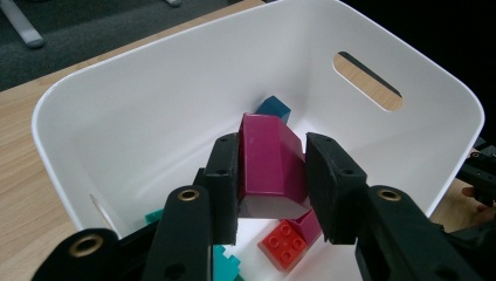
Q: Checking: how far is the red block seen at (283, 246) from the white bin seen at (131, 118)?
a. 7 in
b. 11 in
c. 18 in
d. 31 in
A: a. 7 in
